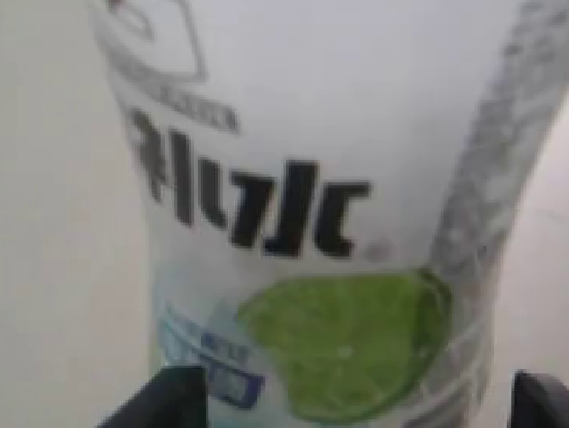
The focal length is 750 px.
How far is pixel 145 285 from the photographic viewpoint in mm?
212

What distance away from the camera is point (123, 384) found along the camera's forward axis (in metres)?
0.19

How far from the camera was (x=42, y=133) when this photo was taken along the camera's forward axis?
0.26 metres

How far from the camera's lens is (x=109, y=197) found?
0.23m

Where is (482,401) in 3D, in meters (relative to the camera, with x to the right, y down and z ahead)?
(0.047, 0.045, 0.178)

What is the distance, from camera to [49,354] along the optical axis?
0.650 feet

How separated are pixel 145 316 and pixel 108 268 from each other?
0.80 inches

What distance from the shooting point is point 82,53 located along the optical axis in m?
0.28

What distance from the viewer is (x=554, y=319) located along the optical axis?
197 mm

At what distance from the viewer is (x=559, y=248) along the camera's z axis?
214 millimetres

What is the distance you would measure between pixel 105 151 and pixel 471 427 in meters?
0.14

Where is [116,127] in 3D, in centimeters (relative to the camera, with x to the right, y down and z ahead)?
(-5.5, -2.8, 25.7)

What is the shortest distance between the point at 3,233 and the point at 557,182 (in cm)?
16.6

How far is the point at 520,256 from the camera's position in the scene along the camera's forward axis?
0.697ft

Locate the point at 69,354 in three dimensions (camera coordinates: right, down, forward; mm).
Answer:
(-54, 36, 198)
